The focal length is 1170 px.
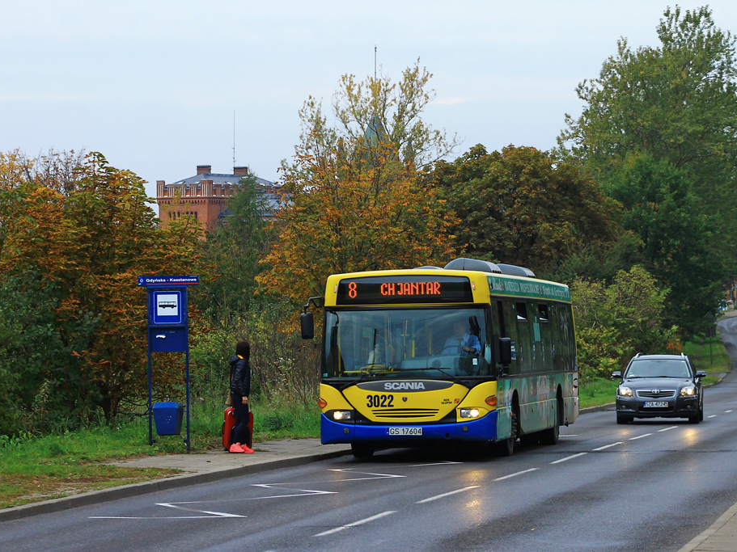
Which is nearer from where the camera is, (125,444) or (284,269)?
(125,444)

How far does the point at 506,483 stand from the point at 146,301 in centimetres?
798

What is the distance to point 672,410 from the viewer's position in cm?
2898

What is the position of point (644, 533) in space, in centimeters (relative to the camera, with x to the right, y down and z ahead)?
(248, 232, 1054)

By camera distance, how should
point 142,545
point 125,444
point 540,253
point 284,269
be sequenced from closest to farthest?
point 142,545 < point 125,444 < point 284,269 < point 540,253

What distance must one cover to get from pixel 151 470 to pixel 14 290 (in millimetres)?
5769

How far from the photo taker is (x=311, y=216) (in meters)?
29.7

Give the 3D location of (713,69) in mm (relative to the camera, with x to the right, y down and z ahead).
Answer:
(23268, -13983, 79006)

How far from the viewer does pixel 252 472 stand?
1672cm

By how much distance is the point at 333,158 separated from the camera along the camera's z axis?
107ft

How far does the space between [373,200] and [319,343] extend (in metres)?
3.87

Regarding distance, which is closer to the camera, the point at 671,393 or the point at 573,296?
the point at 671,393

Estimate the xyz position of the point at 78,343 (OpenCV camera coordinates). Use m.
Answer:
(-5.03, 1.17, 20.46)

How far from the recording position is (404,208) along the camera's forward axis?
29352mm

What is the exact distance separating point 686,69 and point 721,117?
202 inches

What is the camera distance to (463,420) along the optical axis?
58.5 ft

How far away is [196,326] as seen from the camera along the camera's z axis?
22.3 metres

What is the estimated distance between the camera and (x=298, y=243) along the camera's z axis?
29661 mm

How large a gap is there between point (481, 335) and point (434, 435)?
1.72 metres

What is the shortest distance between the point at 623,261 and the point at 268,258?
111 feet

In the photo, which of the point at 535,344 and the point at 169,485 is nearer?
the point at 169,485

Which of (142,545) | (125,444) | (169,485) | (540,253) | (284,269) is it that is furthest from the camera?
(540,253)

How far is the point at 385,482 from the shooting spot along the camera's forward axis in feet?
50.7
